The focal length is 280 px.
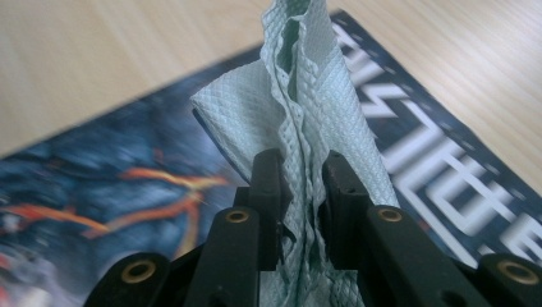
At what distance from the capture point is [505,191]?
13.2 centimetres

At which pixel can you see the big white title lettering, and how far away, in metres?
(440,186), 0.128 metres

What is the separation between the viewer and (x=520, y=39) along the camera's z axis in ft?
0.61

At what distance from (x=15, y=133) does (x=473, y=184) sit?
0.685 ft

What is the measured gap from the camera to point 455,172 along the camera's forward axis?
13.2cm

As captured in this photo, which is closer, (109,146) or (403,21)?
(109,146)

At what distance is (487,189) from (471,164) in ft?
0.04

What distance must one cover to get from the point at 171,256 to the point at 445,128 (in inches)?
5.59

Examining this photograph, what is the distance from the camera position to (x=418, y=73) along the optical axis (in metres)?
0.16

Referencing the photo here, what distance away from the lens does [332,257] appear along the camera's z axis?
0.247 feet

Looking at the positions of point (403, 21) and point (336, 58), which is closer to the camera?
point (336, 58)

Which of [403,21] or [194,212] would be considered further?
[403,21]

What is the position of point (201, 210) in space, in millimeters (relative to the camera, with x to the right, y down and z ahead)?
(-27, 22, 108)

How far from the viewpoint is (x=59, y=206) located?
0.10 m

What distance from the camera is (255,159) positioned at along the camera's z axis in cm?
8.9

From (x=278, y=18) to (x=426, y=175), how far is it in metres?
0.10

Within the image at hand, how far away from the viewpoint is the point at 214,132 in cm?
10.2

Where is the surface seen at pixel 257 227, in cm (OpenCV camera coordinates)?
(-0.3, 1.7, 6.4)
